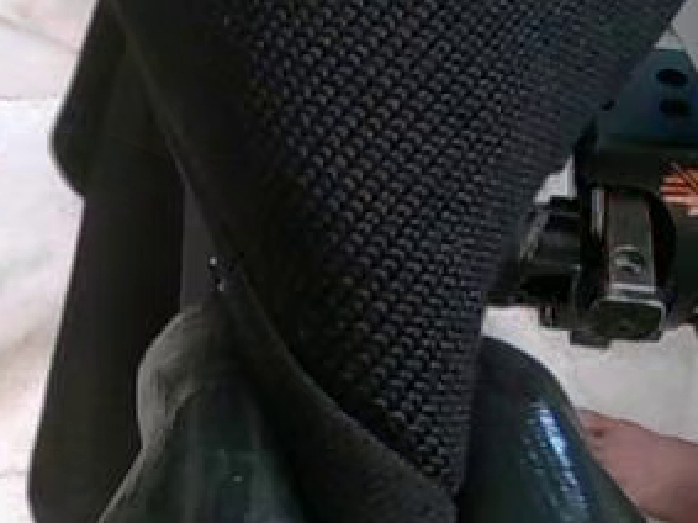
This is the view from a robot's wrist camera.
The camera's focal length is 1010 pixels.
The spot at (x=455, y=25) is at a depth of seven centimetres.
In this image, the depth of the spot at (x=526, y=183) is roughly seven centimetres.
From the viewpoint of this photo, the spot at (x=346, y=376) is six centimetres away.
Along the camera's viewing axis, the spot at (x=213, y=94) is seven centimetres out.
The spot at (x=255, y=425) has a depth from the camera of seven centimetres.
